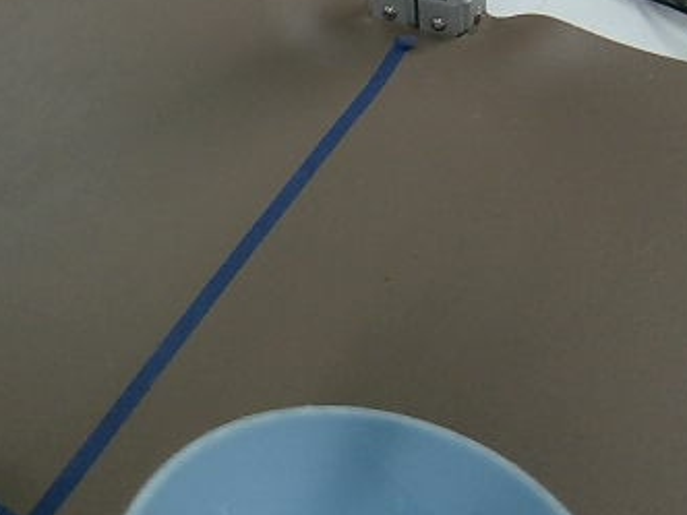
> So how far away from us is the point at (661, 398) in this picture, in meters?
about 0.416m
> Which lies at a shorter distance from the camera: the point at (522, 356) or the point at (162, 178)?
the point at (522, 356)
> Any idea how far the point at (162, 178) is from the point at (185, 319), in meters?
about 0.103m
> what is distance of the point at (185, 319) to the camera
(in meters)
about 0.463m
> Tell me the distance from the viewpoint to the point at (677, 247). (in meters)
about 0.465m
